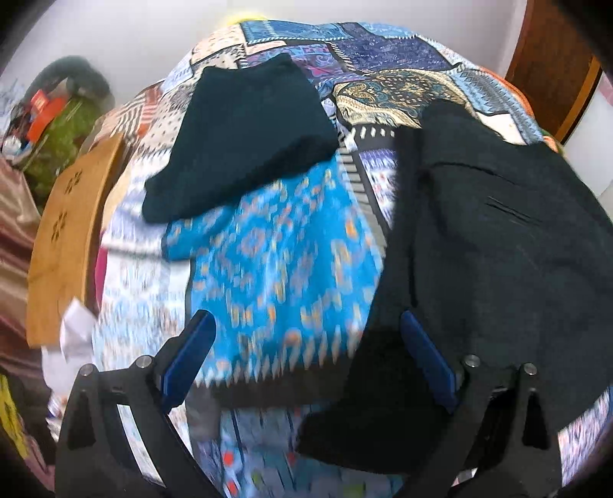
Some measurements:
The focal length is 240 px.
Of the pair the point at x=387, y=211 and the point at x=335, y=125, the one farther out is the point at x=335, y=125.
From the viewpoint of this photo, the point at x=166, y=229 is 237 mm away.
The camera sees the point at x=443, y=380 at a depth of 62 mm.
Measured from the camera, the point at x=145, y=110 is 521 mm away.
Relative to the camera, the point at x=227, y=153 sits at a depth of 243 mm.
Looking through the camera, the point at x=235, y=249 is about 227 mm away.
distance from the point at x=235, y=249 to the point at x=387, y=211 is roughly 149 mm
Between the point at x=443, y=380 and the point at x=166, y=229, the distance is 282 mm.
